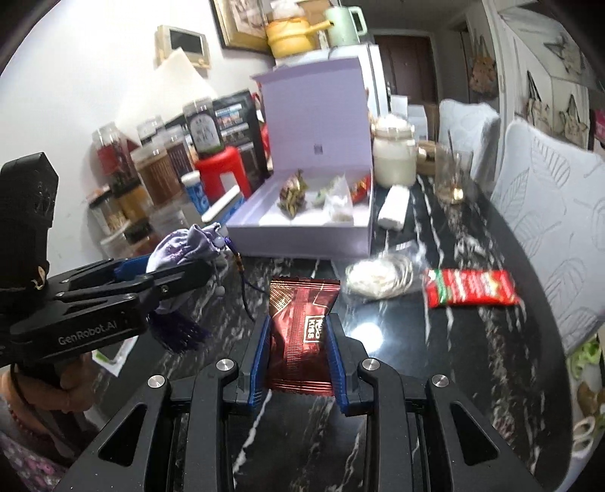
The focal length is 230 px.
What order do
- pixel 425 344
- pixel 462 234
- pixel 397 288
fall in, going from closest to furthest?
pixel 425 344 → pixel 397 288 → pixel 462 234

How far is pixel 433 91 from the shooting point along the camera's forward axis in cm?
253.4

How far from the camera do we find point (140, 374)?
23.1 centimetres

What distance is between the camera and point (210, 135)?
36.1cm

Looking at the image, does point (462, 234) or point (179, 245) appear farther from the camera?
point (462, 234)

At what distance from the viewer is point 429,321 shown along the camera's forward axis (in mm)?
224

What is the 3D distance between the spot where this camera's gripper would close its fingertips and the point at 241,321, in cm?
17.3

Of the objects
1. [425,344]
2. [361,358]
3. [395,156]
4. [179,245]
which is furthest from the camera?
[395,156]

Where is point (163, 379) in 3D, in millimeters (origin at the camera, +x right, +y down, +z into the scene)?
(-46, 42, 62)

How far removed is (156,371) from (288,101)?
1.772 ft

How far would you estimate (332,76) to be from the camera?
1.194ft

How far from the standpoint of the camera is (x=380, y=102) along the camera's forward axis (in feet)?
2.89

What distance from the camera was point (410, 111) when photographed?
2.214 ft

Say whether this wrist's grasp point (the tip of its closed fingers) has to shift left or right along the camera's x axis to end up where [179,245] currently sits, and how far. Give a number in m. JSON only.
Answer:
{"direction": "left", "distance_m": 0.083}

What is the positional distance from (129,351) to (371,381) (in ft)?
1.15

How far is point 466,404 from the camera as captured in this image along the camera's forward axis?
0.05 metres

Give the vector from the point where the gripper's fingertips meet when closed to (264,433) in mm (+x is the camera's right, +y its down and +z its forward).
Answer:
(-32, 126, 39)

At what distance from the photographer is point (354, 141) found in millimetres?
421

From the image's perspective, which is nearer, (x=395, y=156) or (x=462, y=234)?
(x=462, y=234)

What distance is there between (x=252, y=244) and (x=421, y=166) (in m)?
0.46

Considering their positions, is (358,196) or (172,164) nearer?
(172,164)

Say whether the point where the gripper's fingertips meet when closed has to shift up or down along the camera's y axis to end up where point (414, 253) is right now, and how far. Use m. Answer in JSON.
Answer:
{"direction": "up", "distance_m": 0.043}

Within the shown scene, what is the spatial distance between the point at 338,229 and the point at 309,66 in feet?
1.12

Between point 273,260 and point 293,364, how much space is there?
10.32 inches

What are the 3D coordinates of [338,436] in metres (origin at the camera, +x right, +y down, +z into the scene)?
(0.035, 0.155, 0.156)

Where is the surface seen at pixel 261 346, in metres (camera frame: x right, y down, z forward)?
(-0.015, 0.036, 0.091)

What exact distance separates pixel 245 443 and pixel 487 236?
1.482ft
